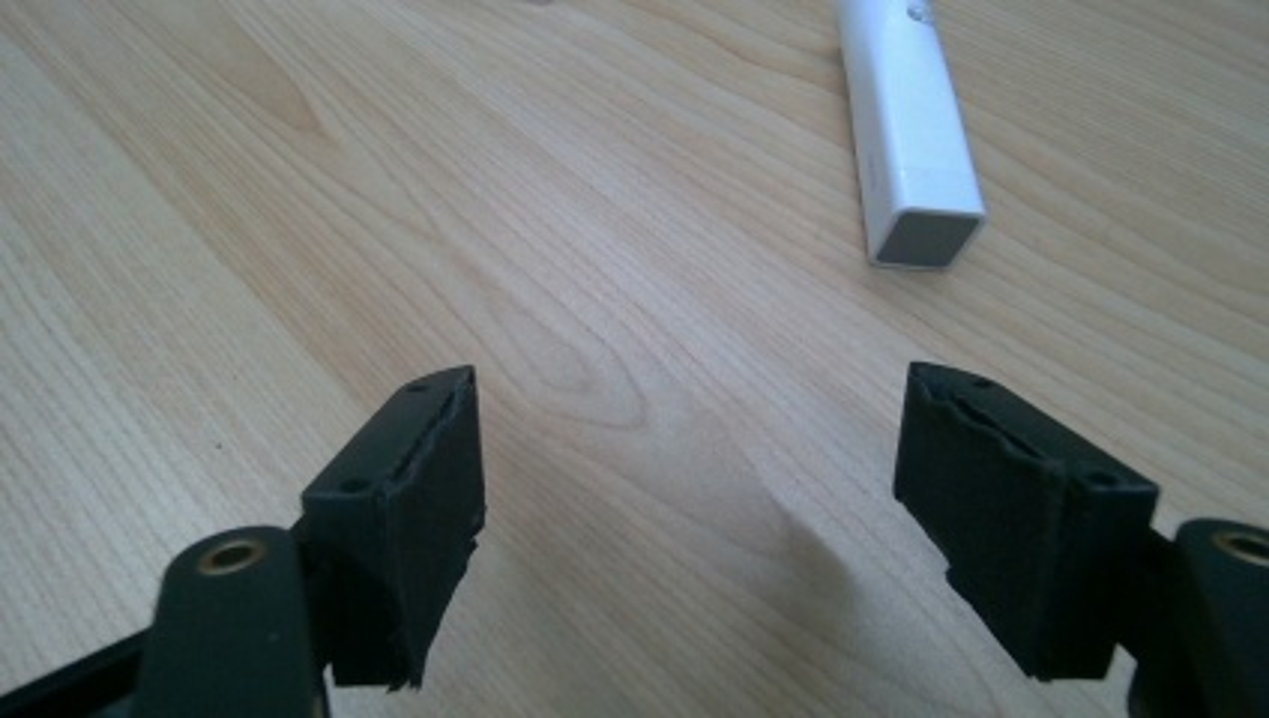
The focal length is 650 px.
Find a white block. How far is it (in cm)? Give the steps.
Position in the image: (908, 136)
Edge pixels: (855, 139), (962, 125)
Size in the image = √((962 − 855)² + (139 − 125)²) = 108 px
Real size ≈ 2.4 cm
Depth = focal length × real size ÷ size in the image = 650 × 2.4 ÷ 108 = 14.4 cm
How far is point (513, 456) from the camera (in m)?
0.123
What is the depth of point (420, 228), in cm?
15.1
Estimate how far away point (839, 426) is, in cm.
12.9
